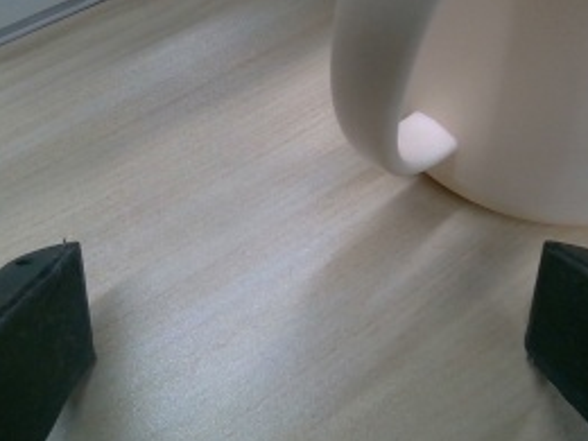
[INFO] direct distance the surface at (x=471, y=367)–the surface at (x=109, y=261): 7.7 cm
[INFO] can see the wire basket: No
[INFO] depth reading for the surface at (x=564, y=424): 9.3 cm
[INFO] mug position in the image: (x=575, y=78)
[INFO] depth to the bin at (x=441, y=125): Not visible
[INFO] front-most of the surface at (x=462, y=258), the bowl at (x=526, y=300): Can't see any bowl
